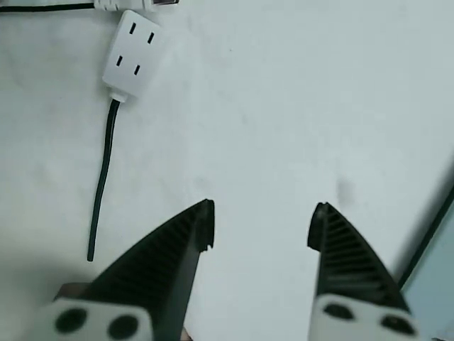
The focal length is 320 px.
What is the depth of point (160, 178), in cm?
25.2
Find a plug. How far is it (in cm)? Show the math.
Location: (131, 64)
Edge pixels: (119, 100), (146, 18)
Apparent size = √((146 - 119)² + (100 - 18)²) = 86 px
Real size ≈ 5.6 cm
Depth = focal length · real size / apparent size = 320 · 5.6 / 86 = 20.8 cm
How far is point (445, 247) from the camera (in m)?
0.269
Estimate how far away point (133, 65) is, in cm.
21.1
